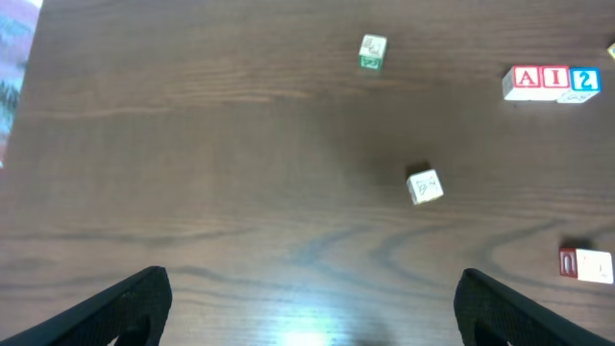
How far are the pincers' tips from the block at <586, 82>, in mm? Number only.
432
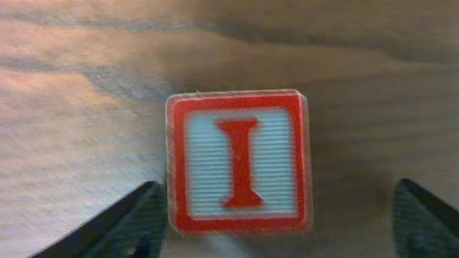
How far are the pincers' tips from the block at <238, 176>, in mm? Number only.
29
